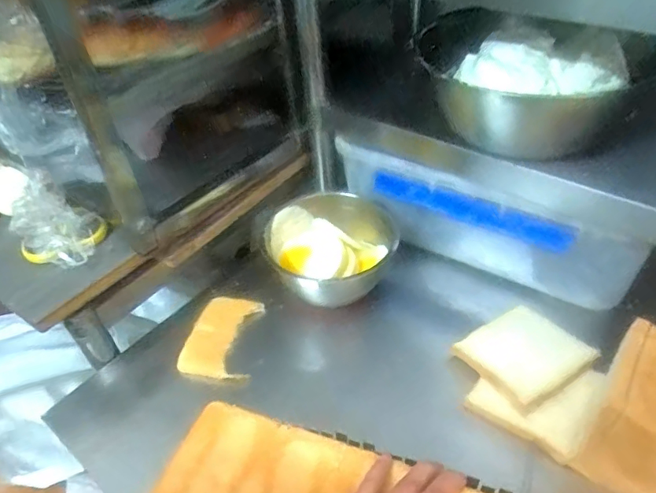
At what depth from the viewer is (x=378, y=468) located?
40.1 centimetres

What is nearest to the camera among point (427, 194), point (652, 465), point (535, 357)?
point (652, 465)

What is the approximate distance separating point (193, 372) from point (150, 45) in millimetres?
427

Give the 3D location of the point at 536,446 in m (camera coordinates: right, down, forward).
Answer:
(0.215, 0.207, 0.543)

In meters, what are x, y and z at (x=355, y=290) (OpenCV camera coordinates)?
(0.035, 0.057, 0.675)

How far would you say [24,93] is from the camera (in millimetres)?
571

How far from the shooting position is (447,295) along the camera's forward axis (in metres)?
0.71

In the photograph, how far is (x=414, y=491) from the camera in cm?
37.7

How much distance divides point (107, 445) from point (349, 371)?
30.1cm

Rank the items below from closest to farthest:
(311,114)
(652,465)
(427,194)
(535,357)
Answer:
(652,465) < (535,357) < (427,194) < (311,114)

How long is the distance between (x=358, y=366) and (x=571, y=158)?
0.35m

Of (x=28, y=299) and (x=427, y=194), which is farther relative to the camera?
(x=427, y=194)

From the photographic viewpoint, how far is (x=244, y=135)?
0.87 meters

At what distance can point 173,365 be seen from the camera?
0.64 meters

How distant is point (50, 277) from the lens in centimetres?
62.1

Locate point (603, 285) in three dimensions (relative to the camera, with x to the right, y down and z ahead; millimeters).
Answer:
(341, 48, 648)

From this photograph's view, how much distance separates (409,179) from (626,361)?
1.036ft

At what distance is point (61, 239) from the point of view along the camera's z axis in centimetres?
62.6

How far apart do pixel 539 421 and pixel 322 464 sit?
260 millimetres

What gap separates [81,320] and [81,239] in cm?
10.5

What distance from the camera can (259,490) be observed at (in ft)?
1.32

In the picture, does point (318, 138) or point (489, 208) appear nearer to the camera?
point (489, 208)

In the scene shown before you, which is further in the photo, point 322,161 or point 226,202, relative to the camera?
point 322,161
